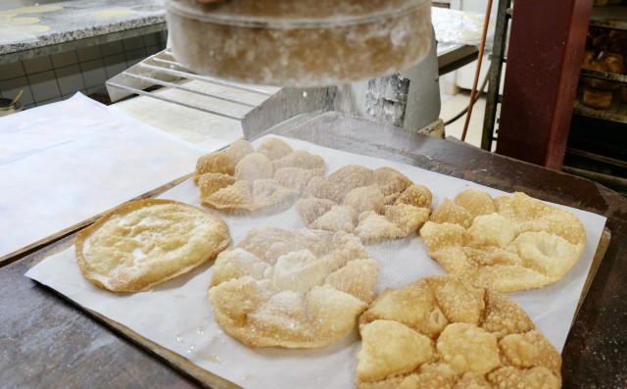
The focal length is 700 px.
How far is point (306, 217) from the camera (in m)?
0.909
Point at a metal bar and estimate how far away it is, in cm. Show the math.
Pixel: (171, 101)
Edges: (107, 82), (241, 119)
Size in pixels = √((241 - 107)² + (119 - 82)²) = 139 px
Actual size ≈ 27.4 cm
Distance from the camera = focal length × actual size / size in pixels = 700 × 27.4 / 139 = 138.0 cm
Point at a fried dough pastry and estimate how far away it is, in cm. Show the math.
Pixel: (291, 286)
Edges: (209, 298), (375, 276)
Size in pixels = √((375 - 209)² + (298 - 276)²) = 167 px
Actual size ≈ 18.8 cm
Distance from the camera = focal length × actual size / size in pixels = 700 × 18.8 / 167 = 78.8 cm
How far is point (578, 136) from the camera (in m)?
1.587
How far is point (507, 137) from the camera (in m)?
1.248
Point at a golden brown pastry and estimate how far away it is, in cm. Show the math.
Pixel: (505, 240)
Edges: (420, 232), (583, 248)
Size in pixels = √((583 - 420)² + (248 - 232)²) = 164 px
Actual size ≈ 19.6 cm
Distance from the camera = focal length × actual size / size in pixels = 700 × 19.6 / 164 = 83.7 cm
